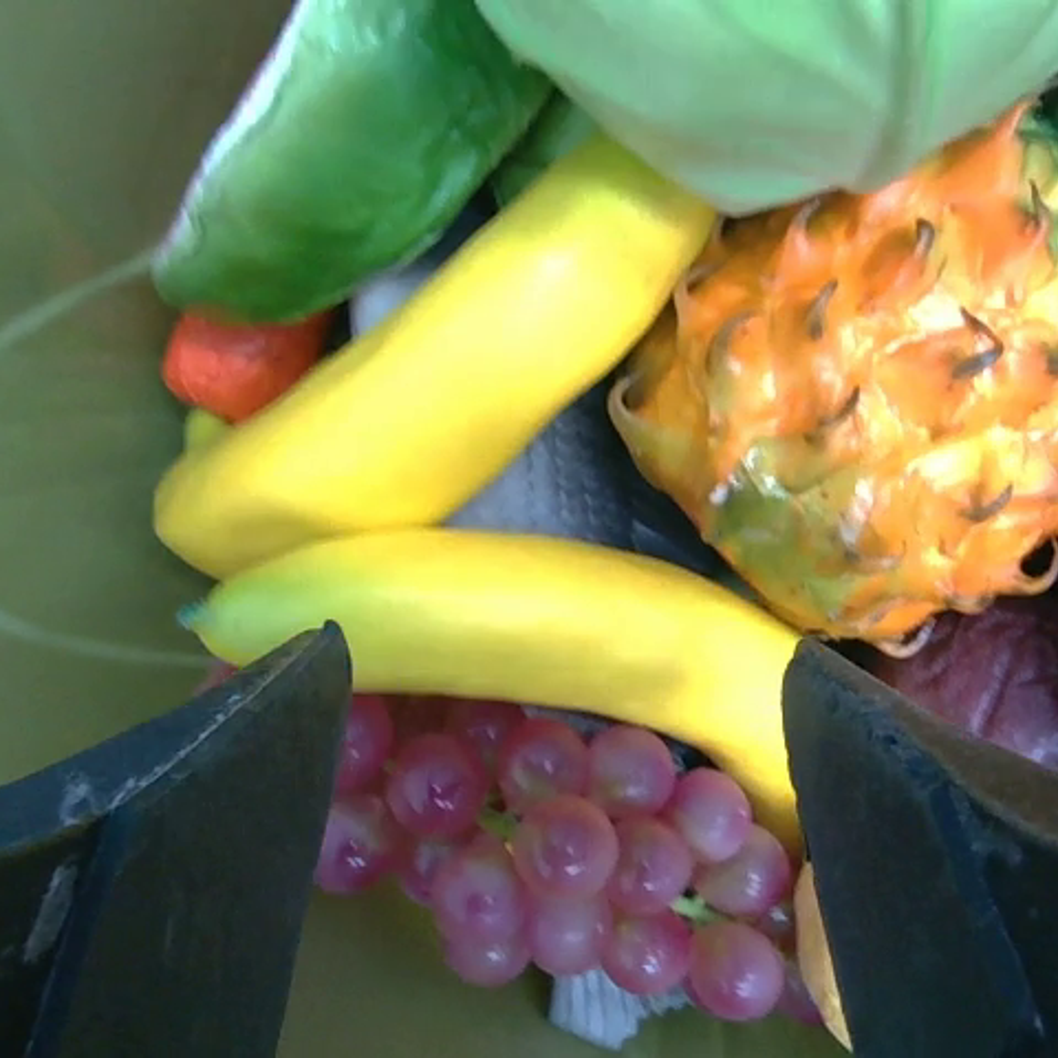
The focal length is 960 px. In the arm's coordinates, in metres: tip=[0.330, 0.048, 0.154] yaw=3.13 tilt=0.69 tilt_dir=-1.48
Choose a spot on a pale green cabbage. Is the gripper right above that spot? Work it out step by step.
Pale green cabbage: at (781, 100)
Going straight down, the gripper lands at: (576, 615)
Gap right in the picture ≈ 0.029 m
Gap up in the picture ≈ 0.077 m
Picture right, in the arm's axes = (cos(yaw), sin(yaw)) = (cos(3.13), sin(3.13)) = (-1.000, 0.012)
Picture up, in the arm's axes = (-sin(yaw), cos(yaw)) = (-0.012, -1.000)
Move = gap right × picture right + gap up × picture up = 0.029 × (-1.000, 0.012) + 0.077 × (-0.012, -1.000) = (-0.030, -0.077) m
Target = tip + move = (0.330, 0.048) + (-0.030, -0.077) = (0.300, -0.029) m
Length of the move = √((-0.030)² + (-0.077)²) = 0.083 m
Lined up (within 0.02 m)? 0.083 ≥ 0.02, so no
